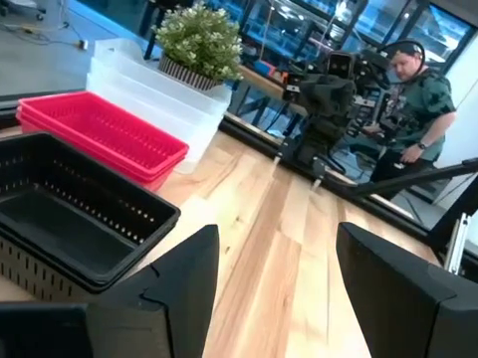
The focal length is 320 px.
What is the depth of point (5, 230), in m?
0.208
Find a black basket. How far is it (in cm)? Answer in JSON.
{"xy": [31, 207], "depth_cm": 29.7}
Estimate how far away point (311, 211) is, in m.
0.619
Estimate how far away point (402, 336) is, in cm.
6.9
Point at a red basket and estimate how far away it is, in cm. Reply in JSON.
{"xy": [119, 139], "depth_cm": 42.4}
